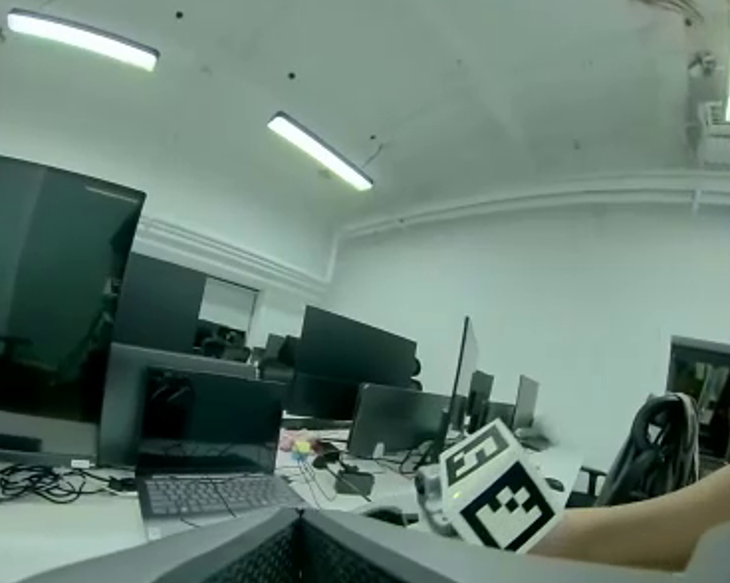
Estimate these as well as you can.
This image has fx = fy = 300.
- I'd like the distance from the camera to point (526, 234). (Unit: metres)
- 2.901 metres
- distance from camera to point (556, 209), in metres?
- 2.800 metres
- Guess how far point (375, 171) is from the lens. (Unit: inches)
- 141.7 inches
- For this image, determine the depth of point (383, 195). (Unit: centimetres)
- 396.4 centimetres
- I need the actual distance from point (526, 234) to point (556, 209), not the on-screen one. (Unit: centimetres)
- 38.3 centimetres
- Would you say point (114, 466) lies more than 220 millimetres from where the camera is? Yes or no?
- Yes
